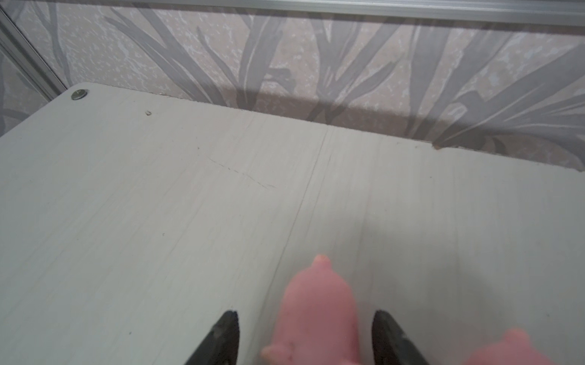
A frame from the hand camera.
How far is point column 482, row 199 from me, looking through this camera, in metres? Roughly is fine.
Around 0.13m.
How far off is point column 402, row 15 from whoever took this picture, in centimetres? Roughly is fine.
Depth: 25cm.
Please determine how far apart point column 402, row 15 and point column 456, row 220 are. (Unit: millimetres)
approx 212mm
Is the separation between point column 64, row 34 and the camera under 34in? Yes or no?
Yes.
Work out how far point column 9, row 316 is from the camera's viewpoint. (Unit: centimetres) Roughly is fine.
Roughly 12cm from the viewpoint.
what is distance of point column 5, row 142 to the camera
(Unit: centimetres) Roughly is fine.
It's 20cm away.
